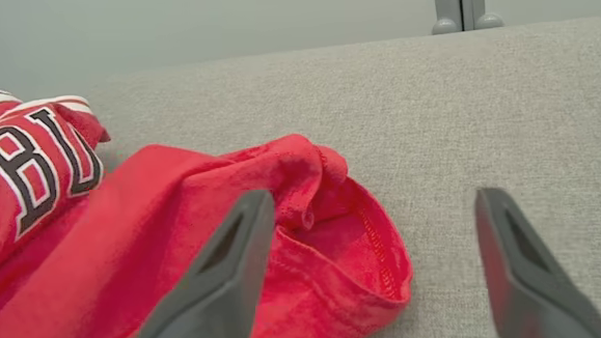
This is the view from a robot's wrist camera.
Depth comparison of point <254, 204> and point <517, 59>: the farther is point <517, 59>.
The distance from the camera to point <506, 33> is 413 millimeters.
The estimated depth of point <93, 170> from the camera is 294 millimeters.
